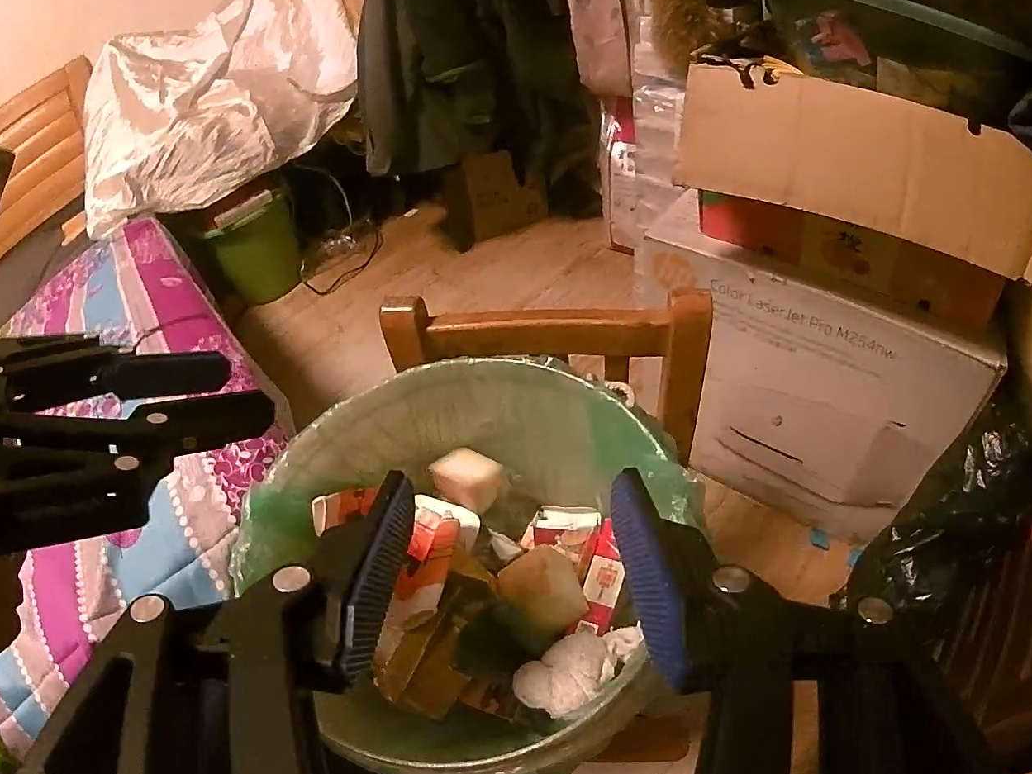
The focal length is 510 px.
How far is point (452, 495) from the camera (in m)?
0.366
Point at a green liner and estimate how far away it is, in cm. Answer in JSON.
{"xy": [315, 448], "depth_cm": 30.7}
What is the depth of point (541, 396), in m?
0.333
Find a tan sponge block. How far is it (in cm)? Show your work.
Pixel: (463, 477)
Edge pixels: (431, 463), (502, 494)
Apparent size = √((502 − 431)² + (494 − 463)²) = 77 px
Actual size ≈ 5.7 cm
Depth = focal length × actual size / apparent size = 510 × 5.7 / 77 = 37.8 cm
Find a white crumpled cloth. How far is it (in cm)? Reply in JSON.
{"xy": [566, 671], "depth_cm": 23.4}
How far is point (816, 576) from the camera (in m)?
0.662
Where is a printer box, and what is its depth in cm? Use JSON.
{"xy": [834, 382], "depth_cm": 54.6}
